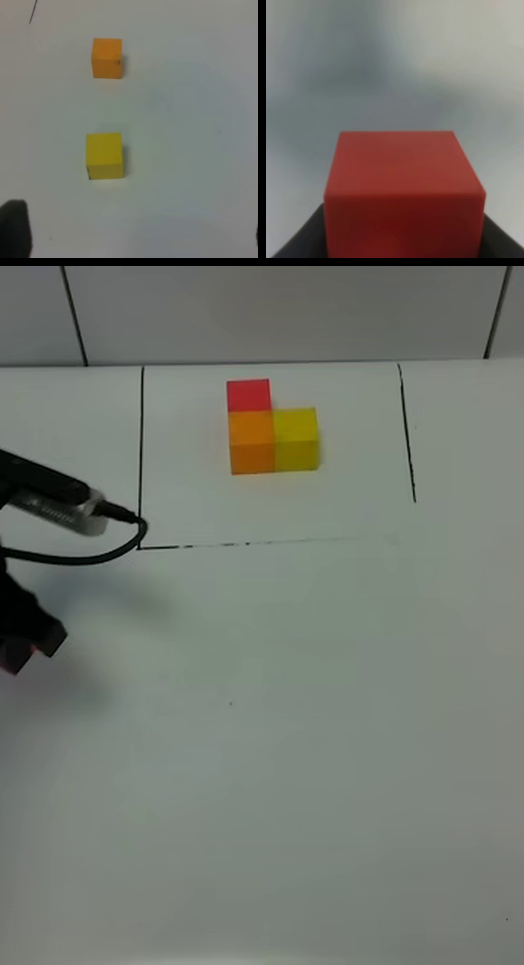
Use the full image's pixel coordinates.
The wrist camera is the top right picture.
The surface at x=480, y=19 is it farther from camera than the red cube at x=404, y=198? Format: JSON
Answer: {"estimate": true}
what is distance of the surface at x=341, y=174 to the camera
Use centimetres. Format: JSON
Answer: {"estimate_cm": 9.3}
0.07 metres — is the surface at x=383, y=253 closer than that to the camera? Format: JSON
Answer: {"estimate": false}
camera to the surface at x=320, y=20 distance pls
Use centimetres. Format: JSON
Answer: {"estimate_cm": 15.4}
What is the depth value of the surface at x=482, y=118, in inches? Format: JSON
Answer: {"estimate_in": 6.8}
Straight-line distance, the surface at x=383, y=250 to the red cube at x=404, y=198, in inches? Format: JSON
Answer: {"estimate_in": 0.6}
